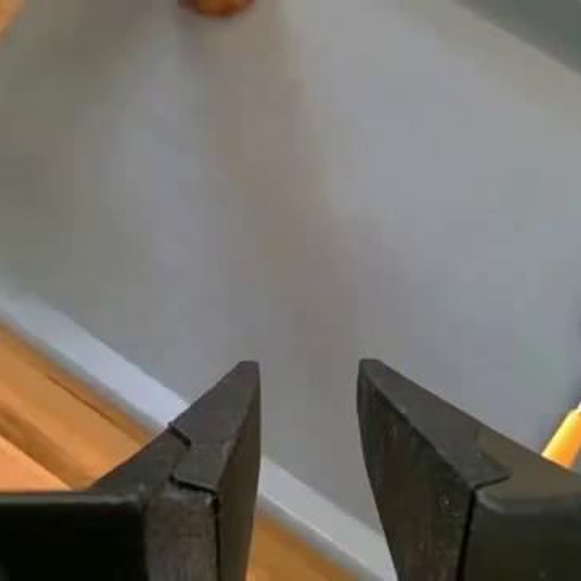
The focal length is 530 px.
Q: How far forward is the tray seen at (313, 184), measured from the fingertips along where the gripper points?
A. 4.1 inches
B. 0.9 inches
C. 9.0 inches
D. 1.9 inches
A: C
Q: How far is the fingertip position from the tan handle seen at (565, 444)?
A. 15.3 inches
B. 9.9 inches
C. 4.1 inches
D. 6.4 inches
A: B
Q: Does the ray from the fingers go within 0.3 inches of the tray?
A. Yes
B. No
A: B
